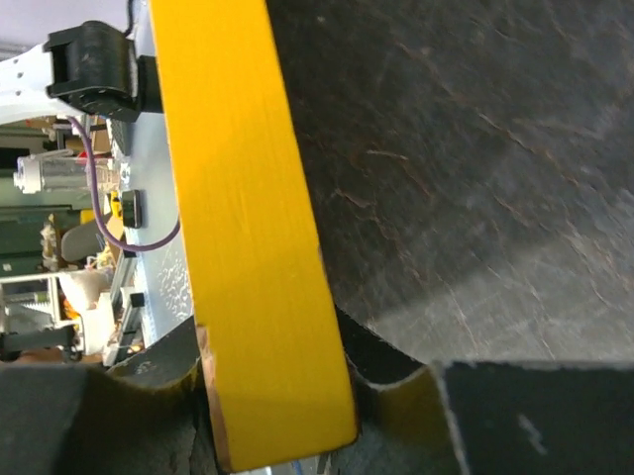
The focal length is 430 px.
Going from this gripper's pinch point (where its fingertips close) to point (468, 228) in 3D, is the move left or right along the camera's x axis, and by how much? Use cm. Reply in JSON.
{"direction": "right", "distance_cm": 8.9}

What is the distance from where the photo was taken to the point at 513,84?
0.636 ft

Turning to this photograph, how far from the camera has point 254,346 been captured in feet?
0.271

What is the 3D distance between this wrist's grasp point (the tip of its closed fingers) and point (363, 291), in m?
0.144

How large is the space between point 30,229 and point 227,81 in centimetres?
395.4

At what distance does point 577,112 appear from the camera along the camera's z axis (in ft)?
0.571

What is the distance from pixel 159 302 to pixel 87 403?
2.007 feet

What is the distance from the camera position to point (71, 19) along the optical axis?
67.3 centimetres

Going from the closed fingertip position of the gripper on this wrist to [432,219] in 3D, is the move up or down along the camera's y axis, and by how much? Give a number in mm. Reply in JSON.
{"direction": "up", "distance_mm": 27}

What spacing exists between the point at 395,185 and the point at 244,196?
180 mm

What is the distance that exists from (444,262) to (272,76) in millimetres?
161

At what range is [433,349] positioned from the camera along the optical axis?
0.282 feet

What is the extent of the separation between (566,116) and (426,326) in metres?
0.122

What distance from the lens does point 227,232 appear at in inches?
3.36

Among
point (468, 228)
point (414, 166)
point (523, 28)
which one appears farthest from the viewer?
point (414, 166)

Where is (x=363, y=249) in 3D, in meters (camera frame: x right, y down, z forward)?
(0.029, 0.008, 0.282)

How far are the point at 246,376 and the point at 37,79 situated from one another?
1.475 feet

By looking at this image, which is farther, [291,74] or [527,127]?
[291,74]

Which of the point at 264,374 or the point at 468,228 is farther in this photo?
the point at 468,228

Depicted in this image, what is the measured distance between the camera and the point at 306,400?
8.2 centimetres

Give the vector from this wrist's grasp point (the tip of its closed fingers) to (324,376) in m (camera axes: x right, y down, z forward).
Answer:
(0.016, 0.010, -0.065)

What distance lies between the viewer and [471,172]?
214 mm

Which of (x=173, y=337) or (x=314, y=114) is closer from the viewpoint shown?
(x=173, y=337)

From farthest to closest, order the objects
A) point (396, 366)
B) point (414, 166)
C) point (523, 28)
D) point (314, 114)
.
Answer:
point (314, 114) > point (414, 166) > point (523, 28) > point (396, 366)

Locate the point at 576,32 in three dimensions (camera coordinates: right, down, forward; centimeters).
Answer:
(9.9, -7.9, 17.3)

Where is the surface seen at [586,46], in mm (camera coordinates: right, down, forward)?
(101, -72, 170)

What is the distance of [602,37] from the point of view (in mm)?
166
